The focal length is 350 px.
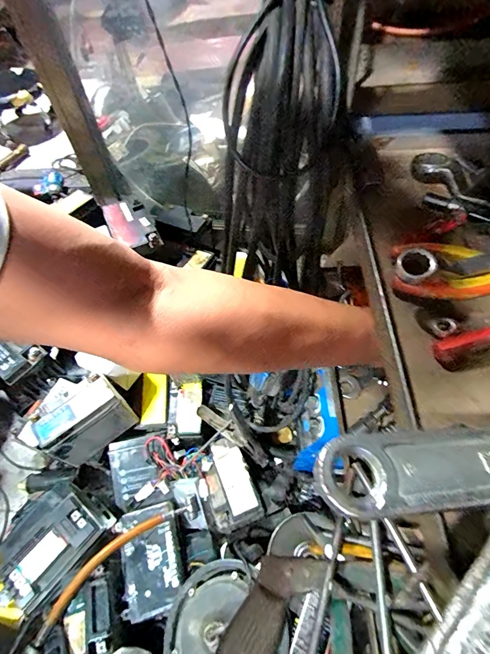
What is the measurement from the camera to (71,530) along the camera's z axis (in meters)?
0.55

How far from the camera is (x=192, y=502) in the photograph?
601 mm

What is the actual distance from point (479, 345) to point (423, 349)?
3.7 cm

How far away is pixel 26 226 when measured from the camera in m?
0.19

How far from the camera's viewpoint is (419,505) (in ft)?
0.53

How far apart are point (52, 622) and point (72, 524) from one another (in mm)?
121

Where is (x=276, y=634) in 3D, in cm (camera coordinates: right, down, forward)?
(2.5, 24.8, 28.1)

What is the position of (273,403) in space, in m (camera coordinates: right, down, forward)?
(0.058, 0.155, 0.710)

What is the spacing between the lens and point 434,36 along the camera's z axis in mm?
291

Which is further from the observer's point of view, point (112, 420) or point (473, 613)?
point (112, 420)

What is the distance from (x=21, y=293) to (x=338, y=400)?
34.8 cm

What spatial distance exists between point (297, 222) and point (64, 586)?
0.62m

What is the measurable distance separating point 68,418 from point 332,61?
0.58 meters

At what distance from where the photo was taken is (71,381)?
709 mm

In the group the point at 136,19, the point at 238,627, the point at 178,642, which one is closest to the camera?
the point at 238,627

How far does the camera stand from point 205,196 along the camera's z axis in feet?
3.53

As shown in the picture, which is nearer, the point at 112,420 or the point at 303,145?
the point at 303,145

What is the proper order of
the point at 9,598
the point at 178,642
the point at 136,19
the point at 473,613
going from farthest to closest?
the point at 136,19, the point at 9,598, the point at 178,642, the point at 473,613

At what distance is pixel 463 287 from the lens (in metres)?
0.26

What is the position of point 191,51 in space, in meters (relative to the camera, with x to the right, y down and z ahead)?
(-0.226, -1.150, 1.453)

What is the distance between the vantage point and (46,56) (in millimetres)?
762

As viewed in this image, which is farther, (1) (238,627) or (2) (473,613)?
(1) (238,627)

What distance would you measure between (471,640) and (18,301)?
0.26 m
